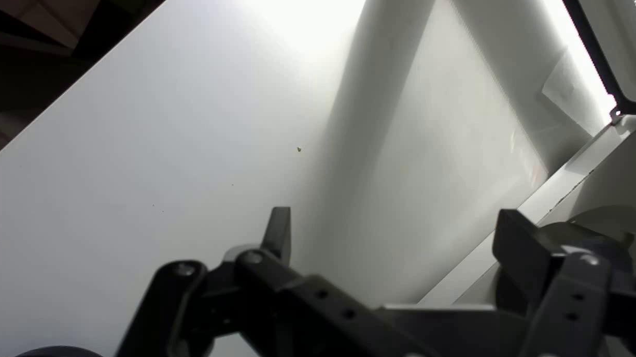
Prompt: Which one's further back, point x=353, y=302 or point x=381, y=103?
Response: point x=381, y=103

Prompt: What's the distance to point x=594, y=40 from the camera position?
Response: Around 413mm.

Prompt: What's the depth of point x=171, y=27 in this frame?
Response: Maybe 358mm.

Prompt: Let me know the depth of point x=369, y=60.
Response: Close to 411mm.

